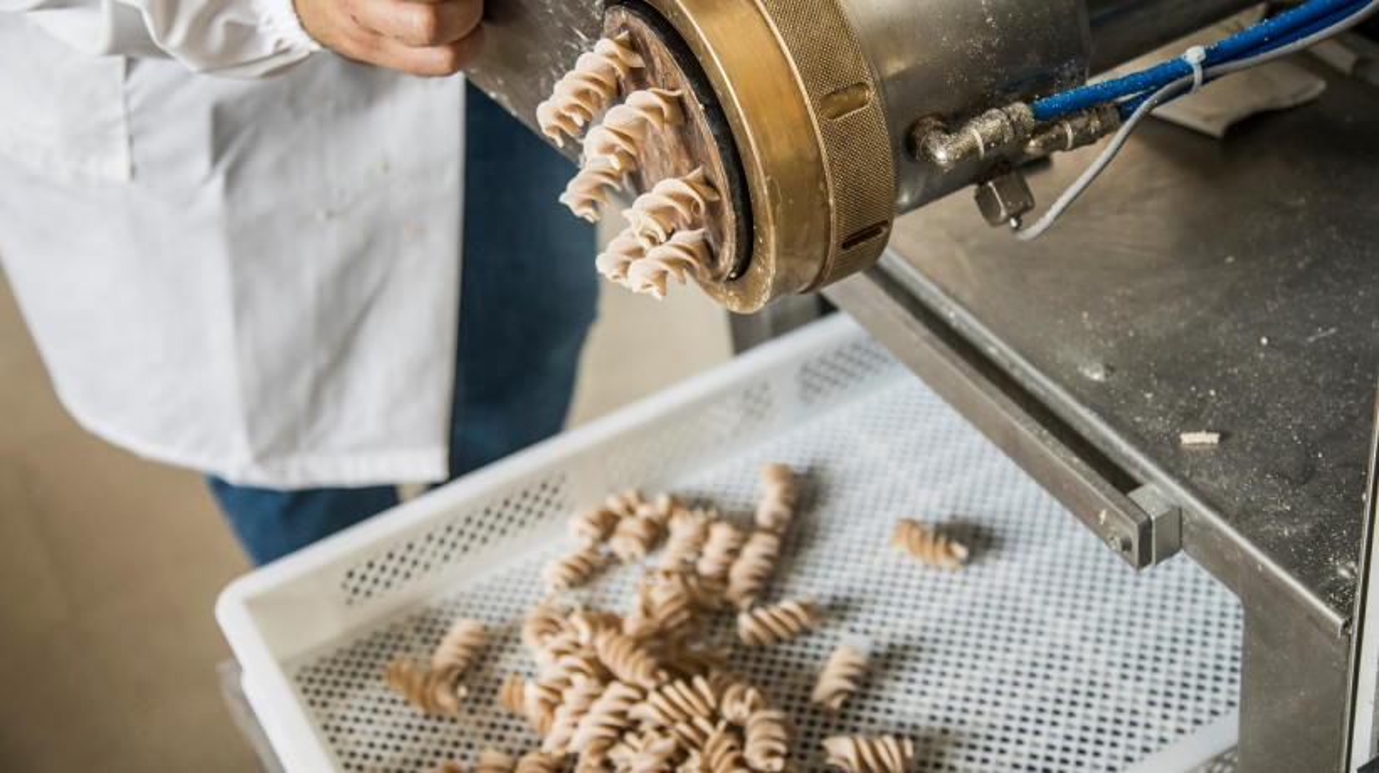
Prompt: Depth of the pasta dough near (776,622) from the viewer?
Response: The pasta dough near (776,622) is at a depth of 97.8 centimeters.

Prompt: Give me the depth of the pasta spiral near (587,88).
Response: The pasta spiral near (587,88) has a depth from the camera of 71.4 centimeters.

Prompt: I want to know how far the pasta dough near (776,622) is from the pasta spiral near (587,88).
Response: The pasta dough near (776,622) and the pasta spiral near (587,88) sit about 36.9 centimeters from each other.

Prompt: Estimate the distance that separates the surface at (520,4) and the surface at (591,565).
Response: The straight-line distance between the surface at (520,4) and the surface at (591,565) is 38.0 centimeters.

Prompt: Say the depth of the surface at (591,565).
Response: In camera coordinates, the surface at (591,565) has a depth of 104.7 centimeters.

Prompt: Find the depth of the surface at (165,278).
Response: The distance from the camera to the surface at (165,278) is 106.0 centimeters.

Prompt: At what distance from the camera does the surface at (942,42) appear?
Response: The camera is separated from the surface at (942,42) by 70.4 centimeters.

